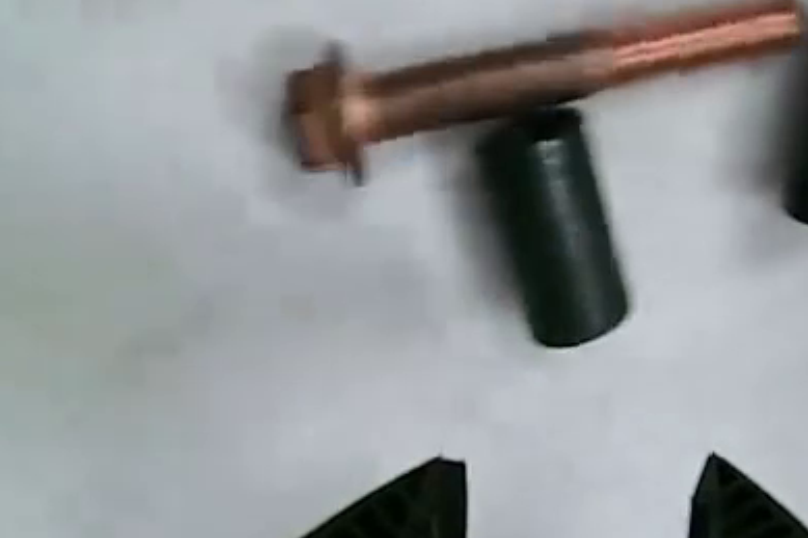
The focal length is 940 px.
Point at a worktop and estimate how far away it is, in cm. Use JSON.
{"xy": [96, 337], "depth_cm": 16.7}
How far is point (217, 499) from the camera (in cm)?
18.4
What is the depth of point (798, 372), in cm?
17.4
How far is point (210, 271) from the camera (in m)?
0.162
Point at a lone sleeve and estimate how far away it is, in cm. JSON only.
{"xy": [555, 229], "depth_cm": 14.3}
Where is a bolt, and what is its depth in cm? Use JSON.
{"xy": [534, 69], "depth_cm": 13.4}
